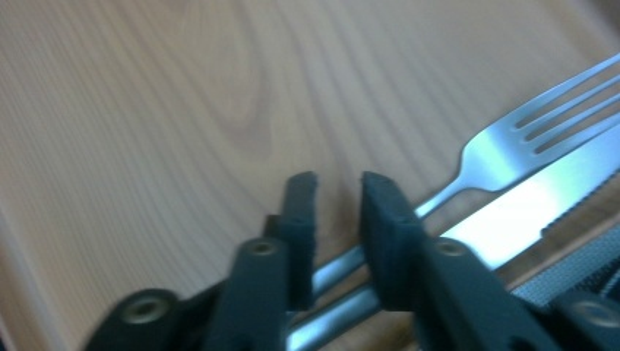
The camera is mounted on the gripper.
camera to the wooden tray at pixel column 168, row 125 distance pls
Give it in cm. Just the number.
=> 13.4
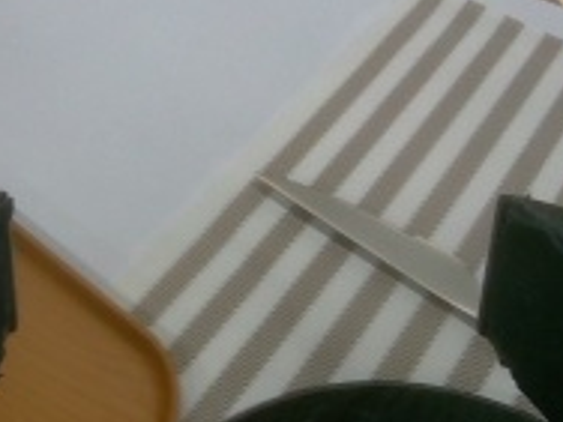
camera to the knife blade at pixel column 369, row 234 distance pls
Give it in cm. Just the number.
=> 29.3
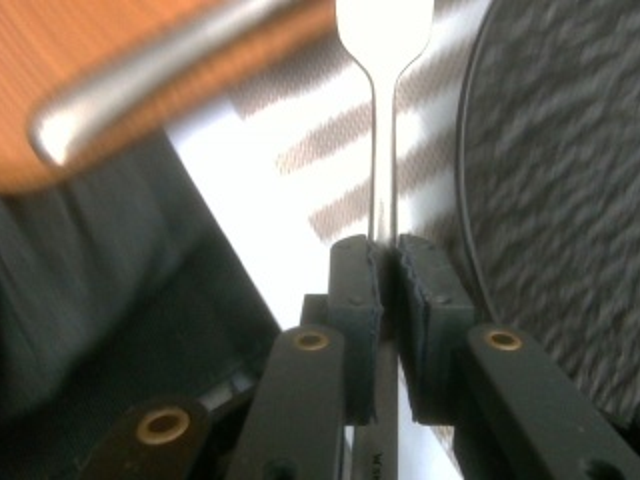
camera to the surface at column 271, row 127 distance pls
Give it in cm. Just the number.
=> 14.1
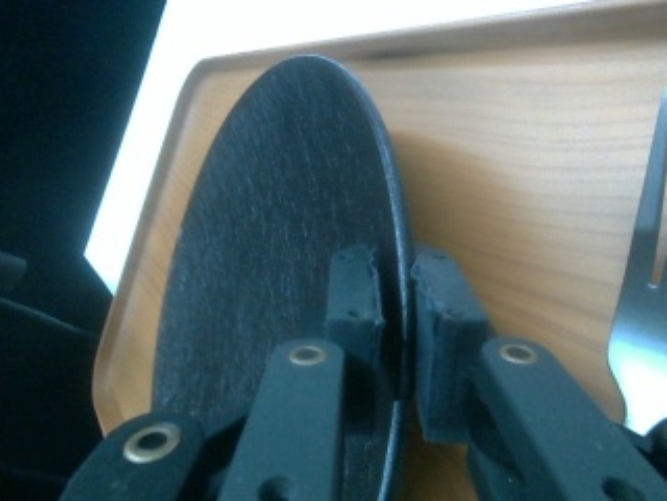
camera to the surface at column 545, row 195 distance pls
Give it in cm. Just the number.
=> 12.1
